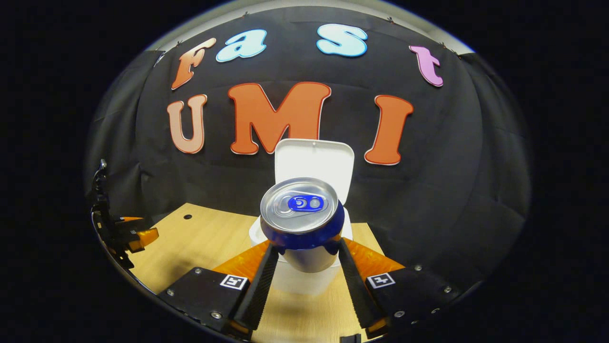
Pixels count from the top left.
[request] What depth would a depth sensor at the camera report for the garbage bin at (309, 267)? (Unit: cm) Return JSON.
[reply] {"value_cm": 12.7}
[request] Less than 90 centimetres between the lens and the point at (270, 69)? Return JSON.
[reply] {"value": true}
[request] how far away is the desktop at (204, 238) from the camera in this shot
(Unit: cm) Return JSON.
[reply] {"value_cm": 48.8}
